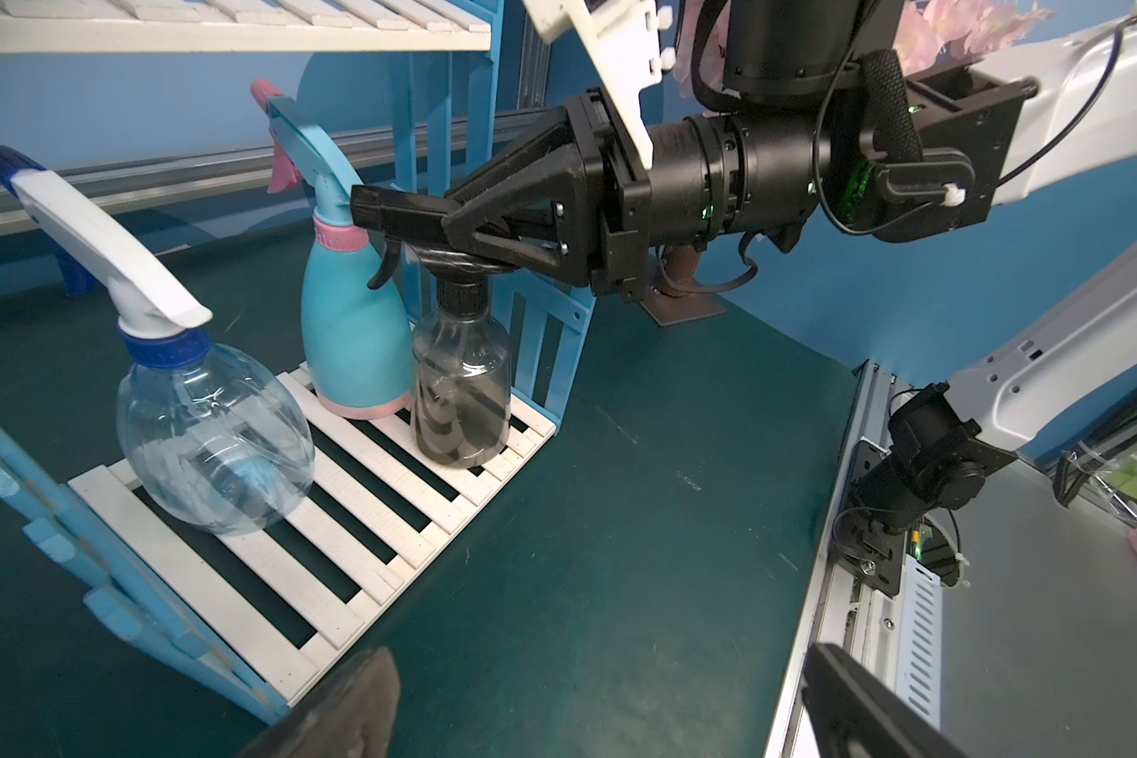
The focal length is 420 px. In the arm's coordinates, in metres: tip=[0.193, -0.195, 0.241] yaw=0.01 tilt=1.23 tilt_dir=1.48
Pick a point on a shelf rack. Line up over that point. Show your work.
Shelf rack: pixel (370, 506)
Spot straight below the gripper: (505, 756)
Error right in the picture: about -0.120 m
Error up in the picture: about 0.134 m
Picture right, in the arm's axes = (cos(yaw), sin(yaw)) = (cos(0.01), sin(0.01)) = (1.000, 0.010)
Picture up, in the arm's axes = (-sin(yaw), cos(yaw)) = (-0.010, 1.000)
Move = error right * picture right + error up * picture up = -0.120 * (1.000, 0.010) + 0.134 * (-0.010, 1.000) = (-0.121, 0.133) m
Target = tip + move = (0.193, -0.195) + (-0.121, 0.133) = (0.072, -0.062) m
Length of the move = sqrt((-0.121)^2 + 0.133^2) = 0.180 m
Lined up before moving (within 0.02 m)? 0.180 >= 0.02, so no
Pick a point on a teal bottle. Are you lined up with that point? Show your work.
Teal bottle: pixel (352, 328)
Spot straight below the gripper: (505, 756)
Error right in the picture: about -0.147 m
Error up in the picture: about 0.212 m
Picture right, in the arm's axes = (cos(yaw), sin(yaw)) = (cos(0.01), sin(0.01)) = (1.000, 0.010)
Picture up, in the arm's axes = (-sin(yaw), cos(yaw)) = (-0.010, 1.000)
Move = error right * picture right + error up * picture up = -0.147 * (1.000, 0.010) + 0.212 * (-0.010, 1.000) = (-0.149, 0.211) m
Target = tip + move = (0.193, -0.195) + (-0.149, 0.211) = (0.044, 0.016) m
Length of the move = sqrt((-0.149)^2 + 0.211^2) = 0.258 m
Lined up (within 0.02 m)? 0.258 >= 0.02, so no
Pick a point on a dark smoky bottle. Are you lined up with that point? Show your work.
Dark smoky bottle: pixel (459, 394)
Spot straight below the gripper: (505, 756)
Error right in the picture: about -0.066 m
Error up in the picture: about 0.180 m
Picture right, in the arm's axes = (cos(yaw), sin(yaw)) = (cos(0.01), sin(0.01)) = (1.000, 0.010)
Picture up, in the arm's axes = (-sin(yaw), cos(yaw)) = (-0.010, 1.000)
Move = error right * picture right + error up * picture up = -0.066 * (1.000, 0.010) + 0.180 * (-0.010, 1.000) = (-0.068, 0.179) m
Target = tip + move = (0.193, -0.195) + (-0.068, 0.179) = (0.125, -0.016) m
Length of the move = sqrt((-0.068)^2 + 0.179^2) = 0.191 m
Lined up (within 0.02 m)? 0.191 >= 0.02, so no
